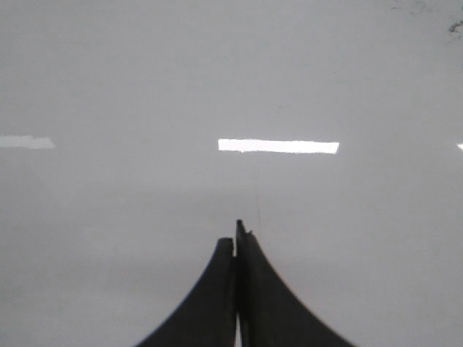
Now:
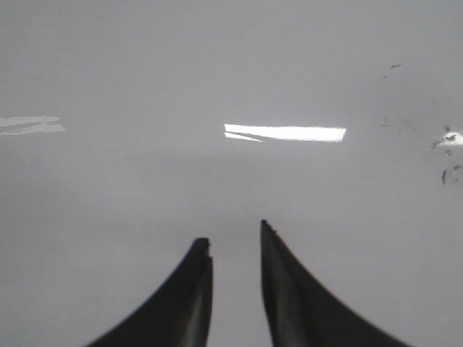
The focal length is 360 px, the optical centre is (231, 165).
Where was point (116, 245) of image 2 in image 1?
[86, 155]
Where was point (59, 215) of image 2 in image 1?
[20, 121]
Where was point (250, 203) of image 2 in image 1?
[244, 101]
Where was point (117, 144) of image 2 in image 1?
[89, 35]
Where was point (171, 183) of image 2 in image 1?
[151, 79]
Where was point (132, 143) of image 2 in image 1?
[106, 34]
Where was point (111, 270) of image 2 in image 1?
[80, 185]
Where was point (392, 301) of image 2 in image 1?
[413, 211]
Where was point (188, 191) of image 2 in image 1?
[171, 88]
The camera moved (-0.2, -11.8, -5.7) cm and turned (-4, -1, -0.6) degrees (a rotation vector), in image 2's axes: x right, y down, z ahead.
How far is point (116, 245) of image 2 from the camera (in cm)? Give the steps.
Match in image 1: (86, 155)
Lens distortion: small
With the camera's turn undone = (86, 155) rotated by (4, 1, 0.6) degrees = (93, 128)
Parallax in y = 128 - 245 = -117 px
Pixels from centre = 128 - 165 = -37 px
Depth = (focal length · move down - pixels from centre · move ahead) / parallax = (360 · (-11.8) - (-37) · (-5.7)) / (-117) = (-4248 - 210.9) / (-117) = -4458.9 / (-117) = 38.1 cm
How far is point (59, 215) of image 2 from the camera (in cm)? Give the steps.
Match in image 1: (20, 121)
Lens distortion: small
With the camera's turn undone = (20, 121) rotated by (4, 1, 0.6) degrees = (27, 94)
Parallax in y = 94 - 215 = -121 px
Pixels from centre = 94 - 165 = -71 px
Depth = (focal length · move down - pixels from centre · move ahead) / parallax = (360 · (-11.8) - (-71) · (-5.7)) / (-121) = (-4248 - 404.7) / (-121) = -4652.7 / (-121) = 38.5 cm
